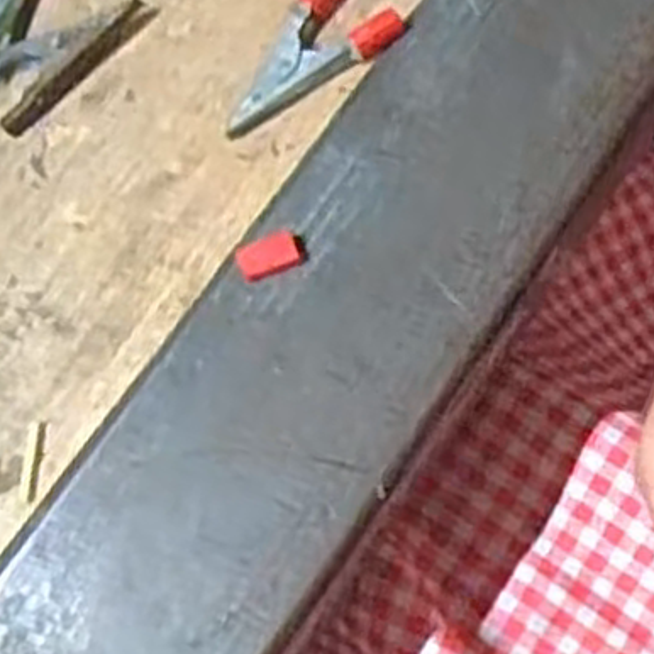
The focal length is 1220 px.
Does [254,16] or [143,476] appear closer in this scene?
[143,476]

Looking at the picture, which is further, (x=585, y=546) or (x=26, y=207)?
(x=585, y=546)

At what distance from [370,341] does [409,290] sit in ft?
0.045

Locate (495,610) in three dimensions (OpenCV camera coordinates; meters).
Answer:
(0.044, 0.073, 0.320)

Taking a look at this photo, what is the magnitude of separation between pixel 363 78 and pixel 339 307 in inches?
2.17

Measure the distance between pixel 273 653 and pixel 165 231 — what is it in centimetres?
9.3

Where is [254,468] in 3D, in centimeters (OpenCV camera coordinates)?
(-1.4, 2.9, 25.8)

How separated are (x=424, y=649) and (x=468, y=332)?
8.4 centimetres

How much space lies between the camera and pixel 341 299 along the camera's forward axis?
0.870 feet

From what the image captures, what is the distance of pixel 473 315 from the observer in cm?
26.2

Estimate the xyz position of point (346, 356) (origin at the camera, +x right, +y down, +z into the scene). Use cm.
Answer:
(0.4, 0.6, 26.2)

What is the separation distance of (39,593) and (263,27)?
134 mm

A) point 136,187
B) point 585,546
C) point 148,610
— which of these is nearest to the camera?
point 148,610

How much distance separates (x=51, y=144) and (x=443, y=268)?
9.5 centimetres

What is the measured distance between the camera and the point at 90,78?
0.943 ft

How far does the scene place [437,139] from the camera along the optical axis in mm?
272

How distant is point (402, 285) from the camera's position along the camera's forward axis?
0.264m

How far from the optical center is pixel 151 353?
0.884 ft

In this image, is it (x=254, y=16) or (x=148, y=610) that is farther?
(x=254, y=16)

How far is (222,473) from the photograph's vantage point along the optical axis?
0.259m

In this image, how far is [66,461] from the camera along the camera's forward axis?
26.4 centimetres

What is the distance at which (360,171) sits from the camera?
0.894 feet

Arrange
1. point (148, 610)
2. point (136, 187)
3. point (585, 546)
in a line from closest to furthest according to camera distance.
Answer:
1. point (148, 610)
2. point (136, 187)
3. point (585, 546)
